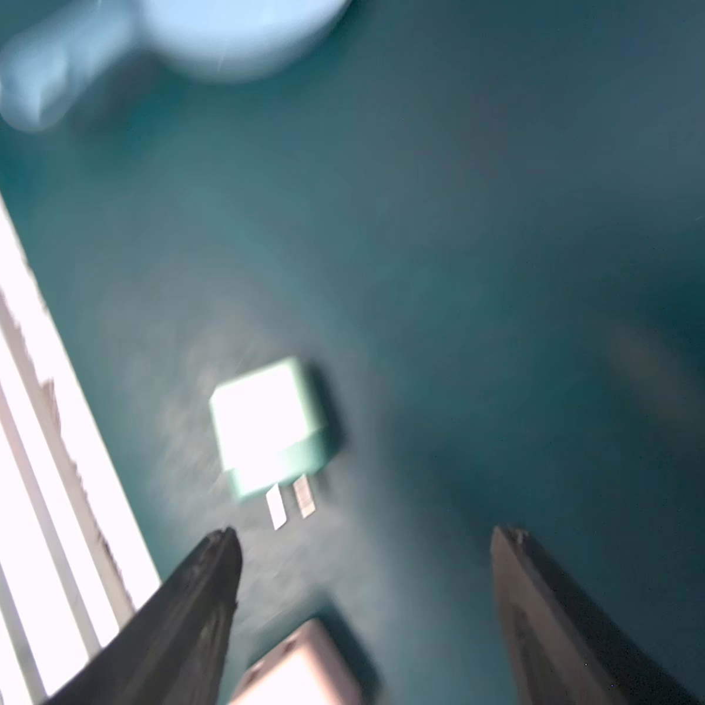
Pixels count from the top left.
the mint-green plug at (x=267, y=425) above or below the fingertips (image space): Above.
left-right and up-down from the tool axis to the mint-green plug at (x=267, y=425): Left by 4.4 cm, down by 2.1 cm.
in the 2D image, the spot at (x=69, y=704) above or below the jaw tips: Below.
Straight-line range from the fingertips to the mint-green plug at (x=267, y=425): 9.3 cm.
